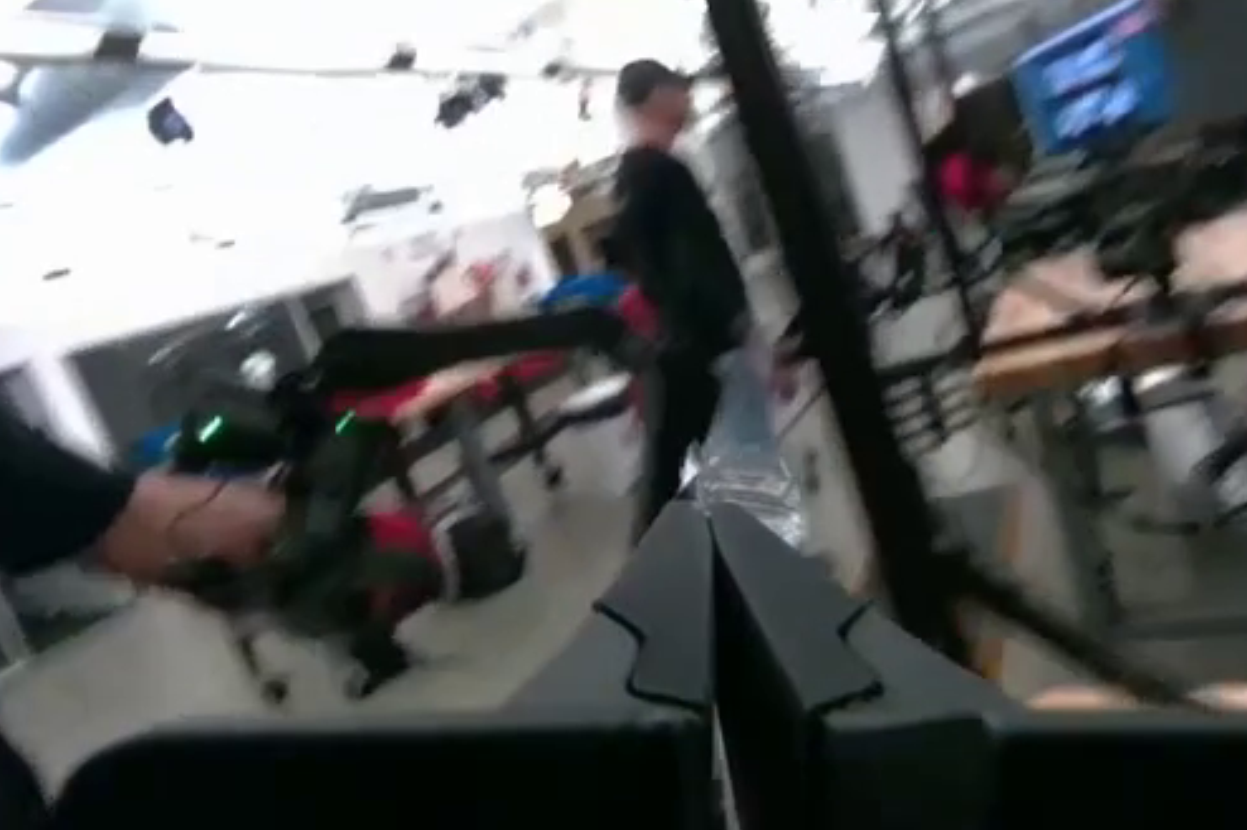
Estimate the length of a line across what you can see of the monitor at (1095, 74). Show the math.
Real size ≈ 41.4 cm
Opposite edges: (1078, 24), (1118, 141)
Apparent size = √((1118 - 1078)² + (141 - 24)²) = 124 px
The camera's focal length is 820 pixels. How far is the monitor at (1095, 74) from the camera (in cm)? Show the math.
Distance = focal length × real size / apparent size = 820 × 41.4 / 124 = 273.8 cm
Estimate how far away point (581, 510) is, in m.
4.629
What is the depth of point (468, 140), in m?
5.003
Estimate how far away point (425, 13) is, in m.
3.604
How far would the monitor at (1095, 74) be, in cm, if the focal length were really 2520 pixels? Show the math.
Distance = focal length × real size / apparent size = 2520 × 41.4 / 124 = 841.4 cm
